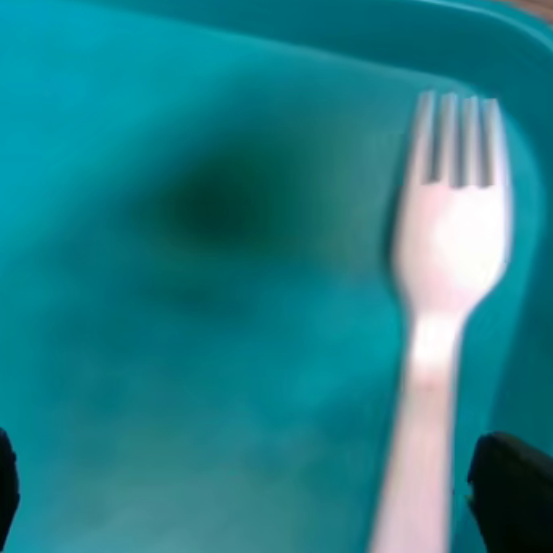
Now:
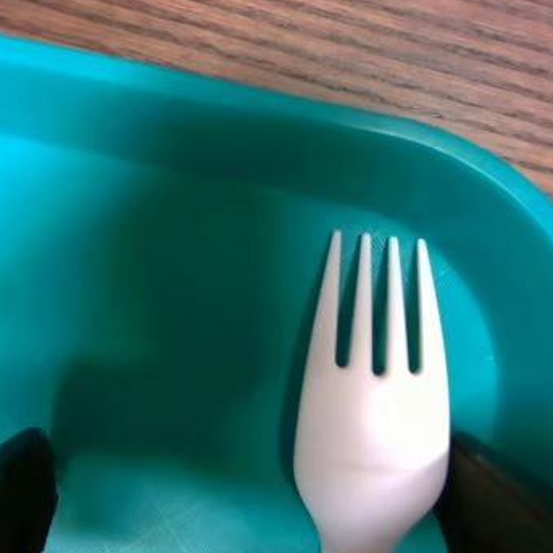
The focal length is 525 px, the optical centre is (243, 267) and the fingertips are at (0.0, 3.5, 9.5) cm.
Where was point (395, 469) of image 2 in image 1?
[472, 250]
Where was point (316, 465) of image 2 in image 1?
[412, 250]
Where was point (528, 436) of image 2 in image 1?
out of view
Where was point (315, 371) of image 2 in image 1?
[408, 185]
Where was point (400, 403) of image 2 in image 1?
[472, 207]
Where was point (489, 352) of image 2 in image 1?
[537, 184]
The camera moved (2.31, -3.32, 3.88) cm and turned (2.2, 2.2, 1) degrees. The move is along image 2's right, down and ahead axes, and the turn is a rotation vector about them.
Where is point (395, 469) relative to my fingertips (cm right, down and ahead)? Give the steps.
In image 1: (472, 250)
Lens distortion: small
Without the rotation = (472, 250) rotated by (-2.2, -2.2, -1) degrees = (448, 267)
Shift in y = 267 - 469 = -202 px
Pixels from centre = 267 - 267 = 0 px
Depth = (focal length * move down - pixels from centre * move ahead) / shift = (525 * (-3.32) - 0 * 3.88) / (-202) = (-1743 - 0) / (-202) = -1743 / (-202) = 8.6 cm
Right of the camera = (x - centre x) * depth / focal length = (395 - 243) * 8.6 / 525 = 2.5 cm
Down from the camera = (y - centre y) * depth / focal length = (469 - 267) * 8.6 / 525 = 3.3 cm
From the fingertips = (right, down, depth) - fingertips = (2.5, 3.3, 8.6) - (0.0, 3.5, 9.5) = (2.5, -0.2, -0.9) cm
If I closed now, would that point be between the fingertips? maybe
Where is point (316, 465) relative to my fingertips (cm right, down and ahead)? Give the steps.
In image 1: (412, 250)
Lens distortion: small
Without the rotation = (412, 250) rotated by (-2.2, -2.2, -1) degrees = (390, 268)
Shift in y = 268 - 465 = -197 px
Pixels from centre = 268 - 267 = 1 px
Depth = (focal length * move down - pixels from centre * move ahead) / shift = (525 * (-3.32) - 1 * 3.88) / (-197) = (-1743 - 3.88) / (-197) = -1746.88 / (-197) = 8.9 cm
Right of the camera = (x - centre x) * depth / focal length = (316 - 243) * 8.9 / 525 = 1.2 cm
Down from the camera = (y - centre y) * depth / focal length = (465 - 267) * 8.9 / 525 = 3.4 cm
From the fingertips = (right, down, depth) - fingertips = (1.2, 3.4, 8.9) - (0.0, 3.5, 9.5) = (1.2, -0.1, -0.6) cm
If I closed now, would that point be between the fingertips? yes
